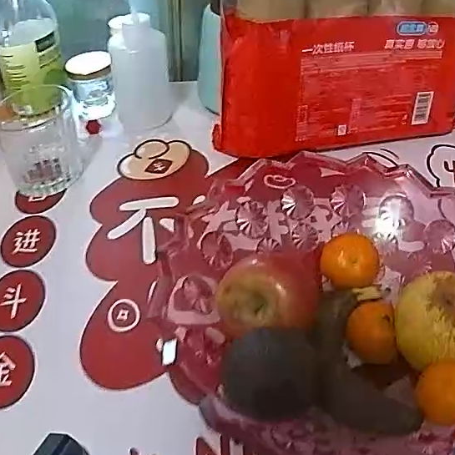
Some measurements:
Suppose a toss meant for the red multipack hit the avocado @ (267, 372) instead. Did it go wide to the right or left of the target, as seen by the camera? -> left
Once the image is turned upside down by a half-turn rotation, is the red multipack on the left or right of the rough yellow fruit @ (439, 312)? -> right
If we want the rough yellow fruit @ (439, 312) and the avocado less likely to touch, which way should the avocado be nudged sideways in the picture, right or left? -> left
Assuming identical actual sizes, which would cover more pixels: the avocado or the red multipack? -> the avocado
